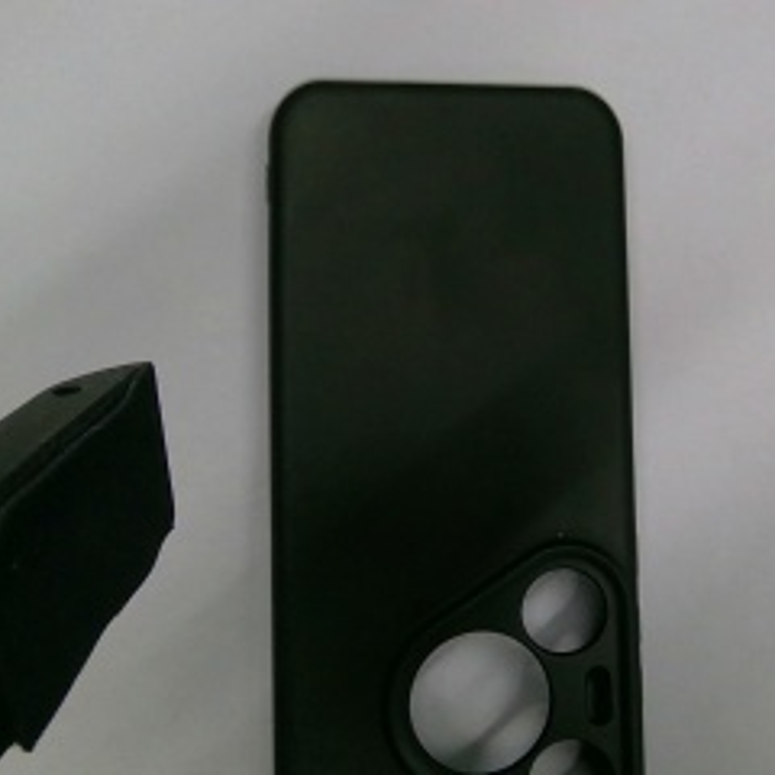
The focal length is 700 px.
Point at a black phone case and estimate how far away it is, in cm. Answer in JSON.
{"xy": [453, 350], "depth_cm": 15.0}
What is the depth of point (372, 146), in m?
0.15
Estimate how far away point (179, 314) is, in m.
0.15
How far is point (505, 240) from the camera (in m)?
0.15
